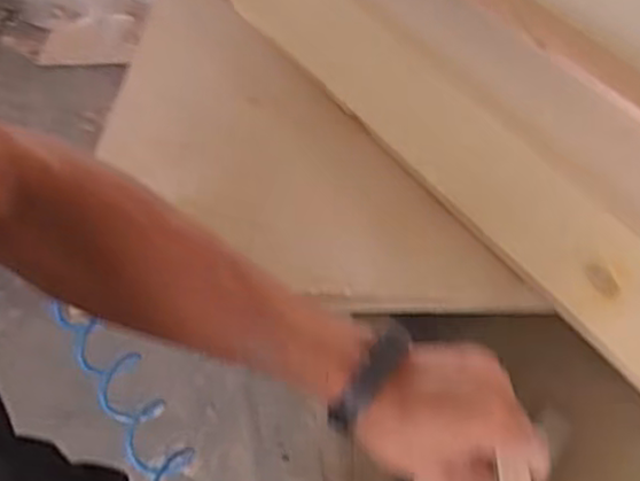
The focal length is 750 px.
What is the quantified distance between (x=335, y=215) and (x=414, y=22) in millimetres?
235

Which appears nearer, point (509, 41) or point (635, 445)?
point (635, 445)

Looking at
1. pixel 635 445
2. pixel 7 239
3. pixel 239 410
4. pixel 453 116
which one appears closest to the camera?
pixel 7 239

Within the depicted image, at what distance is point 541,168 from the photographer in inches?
24.81

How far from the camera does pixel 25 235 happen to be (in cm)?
41.8

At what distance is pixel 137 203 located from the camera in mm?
438

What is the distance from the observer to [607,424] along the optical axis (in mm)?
554

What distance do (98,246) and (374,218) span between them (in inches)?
10.86

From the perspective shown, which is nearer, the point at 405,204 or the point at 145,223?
the point at 145,223

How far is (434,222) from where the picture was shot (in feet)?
2.066

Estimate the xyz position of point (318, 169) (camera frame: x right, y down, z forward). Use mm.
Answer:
(0, -66, 693)

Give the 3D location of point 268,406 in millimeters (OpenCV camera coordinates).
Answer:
(-84, 295, 1446)

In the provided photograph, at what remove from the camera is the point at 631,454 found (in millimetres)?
544

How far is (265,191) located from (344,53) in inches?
6.53

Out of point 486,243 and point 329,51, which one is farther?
point 329,51

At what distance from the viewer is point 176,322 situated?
46.3 cm

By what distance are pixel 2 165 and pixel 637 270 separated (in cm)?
44.5

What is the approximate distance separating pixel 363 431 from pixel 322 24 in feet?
1.502

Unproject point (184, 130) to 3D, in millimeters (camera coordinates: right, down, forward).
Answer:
(-131, -111, 759)

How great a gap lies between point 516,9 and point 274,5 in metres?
0.259

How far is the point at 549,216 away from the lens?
1.983ft

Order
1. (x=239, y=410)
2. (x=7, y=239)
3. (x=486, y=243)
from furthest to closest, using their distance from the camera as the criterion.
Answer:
1. (x=239, y=410)
2. (x=486, y=243)
3. (x=7, y=239)

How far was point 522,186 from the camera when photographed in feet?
2.054
